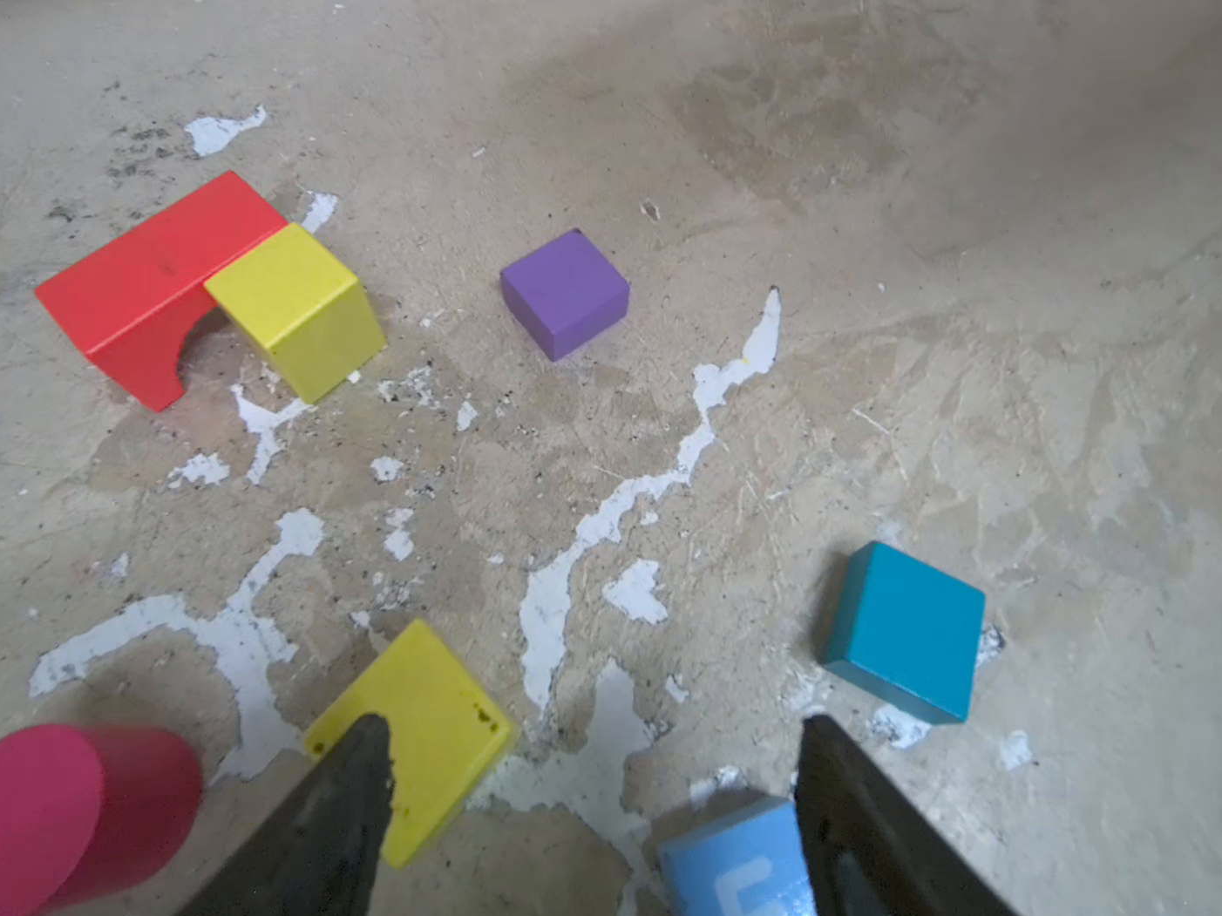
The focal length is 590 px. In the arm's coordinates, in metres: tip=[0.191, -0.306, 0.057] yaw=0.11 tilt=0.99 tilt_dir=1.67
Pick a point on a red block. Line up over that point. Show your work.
Red block: pixel (129, 300)
Where the gripper would land: (584, 765)
Offset right in the picture: about -0.121 m
Offset up in the picture: about 0.101 m
Picture right, in the arm's axes = (cos(yaw), sin(yaw)) = (cos(0.11), sin(0.11)) = (0.994, 0.110)
Picture up, in the arm's axes = (-sin(yaw), cos(yaw)) = (-0.110, 0.994)
Move = offset right * picture right + offset up * picture up = -0.121 * (0.994, 0.110) + 0.101 * (-0.110, 0.994) = (-0.131, 0.087) m
Target = tip + move = (0.191, -0.306) + (-0.131, 0.087) = (0.060, -0.219) m
Length of the move = sqrt((-0.131)^2 + 0.087^2) = 0.157 m
Lined up before the move (within 0.02 m)? 0.157 >= 0.02, so no
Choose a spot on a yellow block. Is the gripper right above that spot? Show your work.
Yellow block: pixel (454, 732)
Where the gripper would land: (584, 765)
Offset right in the picture: about -0.026 m
Offset up in the picture: about 0.005 m
Picture right, in the arm's axes = (cos(yaw), sin(yaw)) = (cos(0.11), sin(0.11)) = (0.994, 0.110)
Picture up, in the arm's axes = (-sin(yaw), cos(yaw)) = (-0.110, 0.994)
Move = offset right * picture right + offset up * picture up = -0.026 * (0.994, 0.110) + 0.005 * (-0.110, 0.994) = (-0.026, 0.002) m
Target = tip + move = (0.191, -0.306) + (-0.026, 0.002) = (0.165, -0.304) m
Length of the move = sqrt((-0.026)^2 + 0.002^2) = 0.026 m
Lined up (within 0.02 m)? 0.026 >= 0.02, so no
